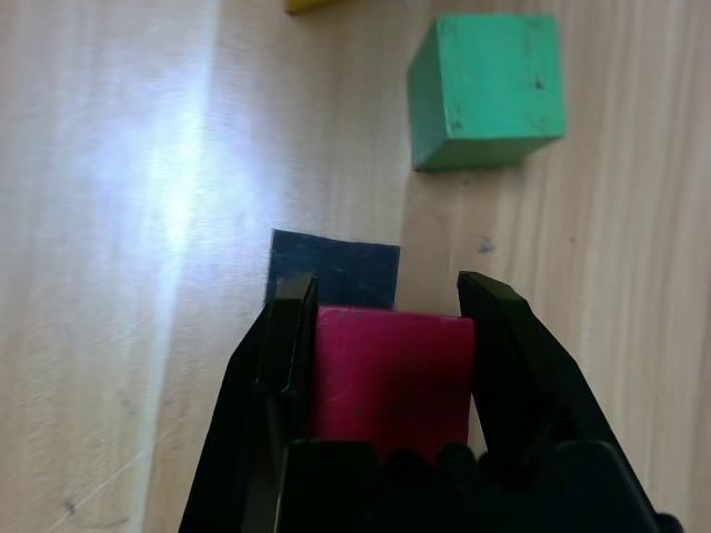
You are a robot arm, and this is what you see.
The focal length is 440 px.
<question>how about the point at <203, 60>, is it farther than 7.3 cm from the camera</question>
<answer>yep</answer>
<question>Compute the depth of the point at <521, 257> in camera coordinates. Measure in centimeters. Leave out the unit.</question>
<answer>17.8</answer>
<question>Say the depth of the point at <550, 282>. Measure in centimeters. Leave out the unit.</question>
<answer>17.9</answer>
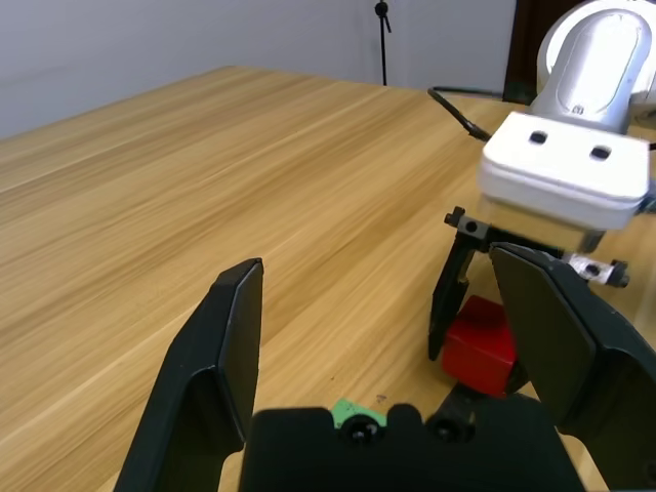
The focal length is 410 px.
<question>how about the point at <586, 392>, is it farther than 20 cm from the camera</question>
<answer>nope</answer>
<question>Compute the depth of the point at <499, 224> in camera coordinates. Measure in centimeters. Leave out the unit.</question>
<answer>21.0</answer>
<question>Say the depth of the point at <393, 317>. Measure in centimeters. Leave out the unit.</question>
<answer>34.5</answer>
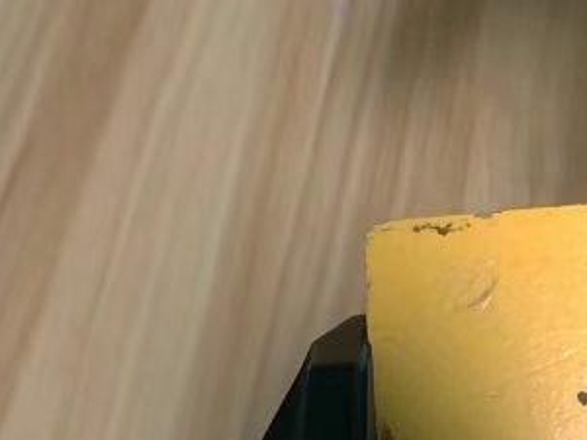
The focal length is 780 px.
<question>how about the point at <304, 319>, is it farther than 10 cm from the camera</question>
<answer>yep</answer>
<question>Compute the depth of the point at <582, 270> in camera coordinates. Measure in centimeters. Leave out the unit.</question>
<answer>11.1</answer>
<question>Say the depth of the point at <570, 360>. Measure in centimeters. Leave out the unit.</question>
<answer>10.6</answer>
